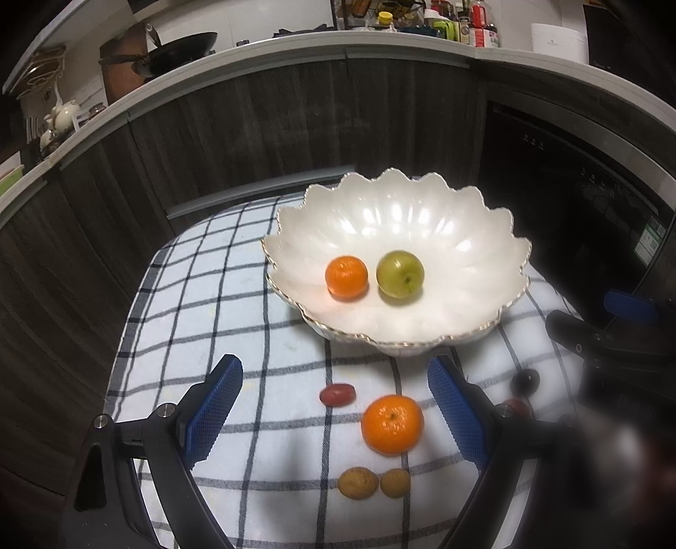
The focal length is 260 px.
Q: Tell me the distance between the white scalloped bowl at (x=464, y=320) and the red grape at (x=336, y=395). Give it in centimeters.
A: The distance is about 14cm.
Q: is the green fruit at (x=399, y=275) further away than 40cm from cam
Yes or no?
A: no
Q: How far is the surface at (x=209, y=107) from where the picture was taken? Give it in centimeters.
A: 47cm, roughly.
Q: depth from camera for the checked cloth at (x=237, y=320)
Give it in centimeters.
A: About 27cm.
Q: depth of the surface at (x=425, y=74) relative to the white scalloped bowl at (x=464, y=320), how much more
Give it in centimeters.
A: Just about 26cm.
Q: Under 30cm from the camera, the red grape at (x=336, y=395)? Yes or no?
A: yes
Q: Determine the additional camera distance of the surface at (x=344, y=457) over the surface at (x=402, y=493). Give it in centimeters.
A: 3cm.
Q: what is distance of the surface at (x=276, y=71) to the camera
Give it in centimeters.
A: Around 45cm.
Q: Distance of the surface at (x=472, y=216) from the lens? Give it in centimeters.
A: 30cm or so.
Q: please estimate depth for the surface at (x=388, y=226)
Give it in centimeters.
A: 35cm, roughly.
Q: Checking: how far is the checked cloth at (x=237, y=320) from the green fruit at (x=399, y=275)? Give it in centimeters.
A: The distance is about 18cm.
